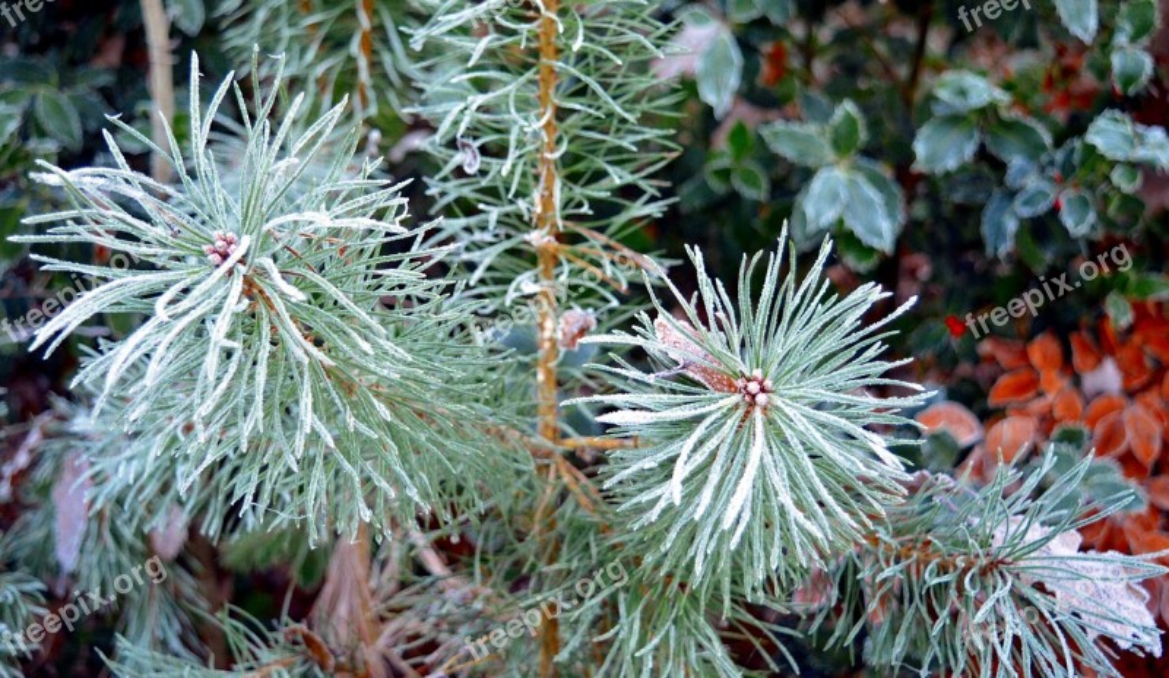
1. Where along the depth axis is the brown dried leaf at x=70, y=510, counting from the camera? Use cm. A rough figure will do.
61 cm.
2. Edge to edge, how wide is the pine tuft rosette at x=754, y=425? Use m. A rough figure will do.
0.11 m.
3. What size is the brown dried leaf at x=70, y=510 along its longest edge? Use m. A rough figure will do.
0.05 m.
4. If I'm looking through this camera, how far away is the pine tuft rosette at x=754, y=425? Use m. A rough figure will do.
0.39 m.
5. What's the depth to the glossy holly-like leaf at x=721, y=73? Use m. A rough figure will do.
0.63 m.
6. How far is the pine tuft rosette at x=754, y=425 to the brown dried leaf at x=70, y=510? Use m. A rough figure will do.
0.36 m.
